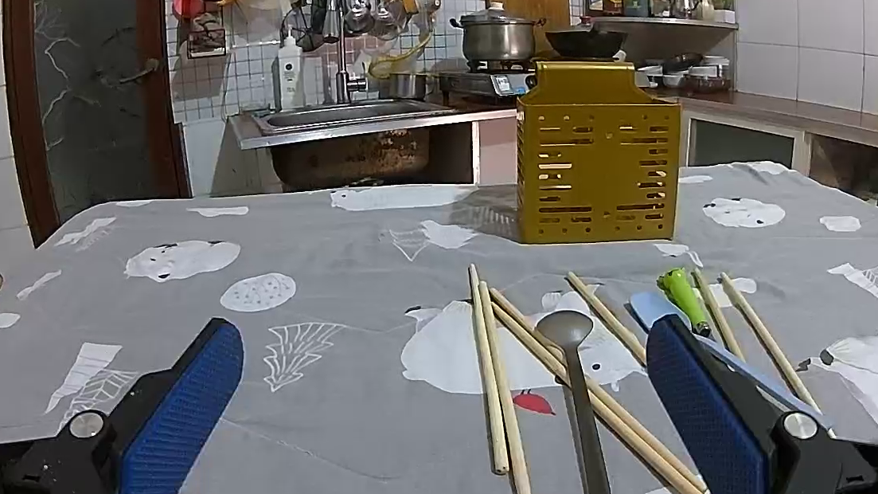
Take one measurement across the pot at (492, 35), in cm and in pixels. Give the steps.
True size ≈ 23.3 cm
Edge pixels: (463, 32), (534, 32)
Apparent size = 534 − 463 = 71 px
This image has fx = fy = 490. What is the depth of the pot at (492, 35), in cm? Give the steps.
Distance from the camera = focal length × true size ÷ apparent size = 490 × 23.3 ÷ 71 = 160.8 cm
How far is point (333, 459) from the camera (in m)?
0.20
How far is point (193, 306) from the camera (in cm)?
33.7
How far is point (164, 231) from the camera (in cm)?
48.5
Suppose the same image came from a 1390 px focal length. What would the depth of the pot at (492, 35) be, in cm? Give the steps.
Distance from the camera = focal length × true size ÷ apparent size = 1390 × 23.3 ÷ 71 = 456.2 cm
